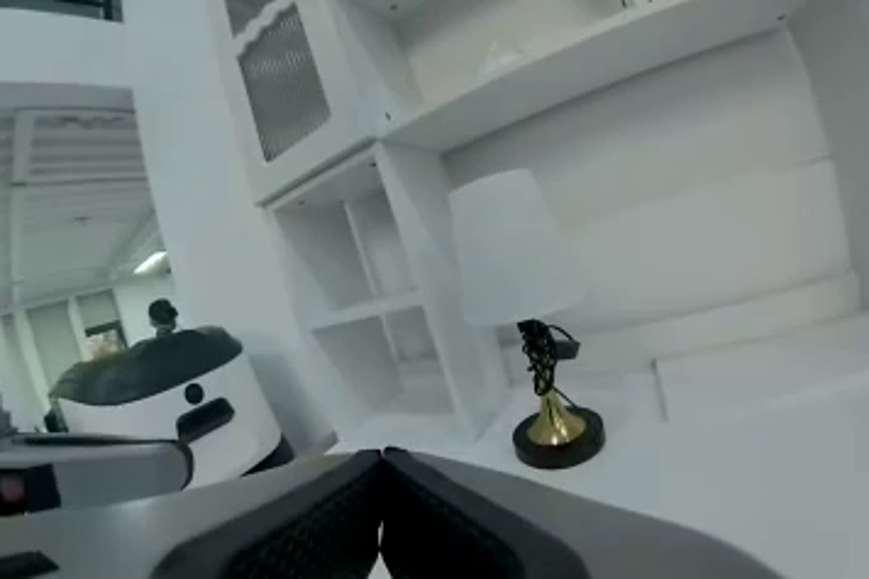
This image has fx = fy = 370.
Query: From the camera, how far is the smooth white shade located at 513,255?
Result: 41.1cm.
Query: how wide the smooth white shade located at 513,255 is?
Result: 12.9cm.
